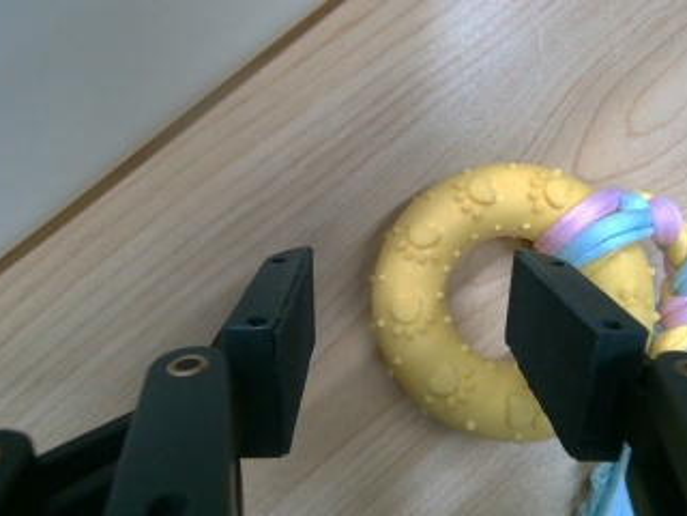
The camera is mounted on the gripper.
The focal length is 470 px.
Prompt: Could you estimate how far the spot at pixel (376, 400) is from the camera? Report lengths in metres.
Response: 0.126 m

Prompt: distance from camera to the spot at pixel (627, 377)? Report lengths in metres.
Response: 0.068 m

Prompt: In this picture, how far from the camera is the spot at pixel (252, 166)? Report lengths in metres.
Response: 0.142 m

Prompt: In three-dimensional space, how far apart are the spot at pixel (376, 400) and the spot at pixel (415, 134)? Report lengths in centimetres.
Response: 7.8 cm

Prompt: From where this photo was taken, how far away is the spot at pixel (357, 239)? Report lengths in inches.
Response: 5.3 in

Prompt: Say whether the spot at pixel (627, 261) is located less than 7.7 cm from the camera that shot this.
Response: no

